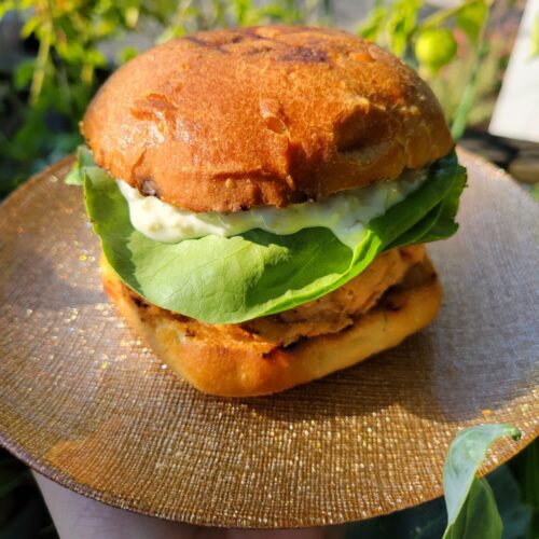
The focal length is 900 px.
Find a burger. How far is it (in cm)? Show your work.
Pixel: (268, 204)
Edge pixels: (81, 152), (453, 233)
Apparent size = √((453 - 81)² + (233 - 152)²) = 381 px
Actual size ≈ 11.1 cm
Distance from the camera = focal length × actual size / apparent size = 900 × 11.1 / 381 = 26.2 cm
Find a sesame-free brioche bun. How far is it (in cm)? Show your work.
Pixel: (263, 120)
Edge pixels: (82, 126), (441, 110)
Apparent size = √((441 - 82)² + (126 - 110)²) = 359 px
Actual size ≈ 10.3 cm
Distance from the camera = focal length × actual size / apparent size = 900 × 10.3 / 359 = 25.8 cm
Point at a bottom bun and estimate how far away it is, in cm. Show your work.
Pixel: (270, 360)
Edge pixels: (153, 347), (434, 315)
Apparent size = √((434 - 153)² + (347 - 315)²) = 283 px
Actual size ≈ 8.6 cm
Distance from the camera = focal length × actual size / apparent size = 900 × 8.6 / 283 = 27.3 cm
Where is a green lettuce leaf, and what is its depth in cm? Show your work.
Pixel: (259, 253)
Edge pixels: (113, 266), (456, 227)
Apparent size = √((456 - 113)² + (266 - 227)²) = 345 px
Actual size ≈ 10.0 cm
Distance from the camera = focal length × actual size / apparent size = 900 × 10.0 / 345 = 26.1 cm
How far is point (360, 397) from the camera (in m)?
0.278
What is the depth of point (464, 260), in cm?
34.2
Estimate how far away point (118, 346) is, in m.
0.295
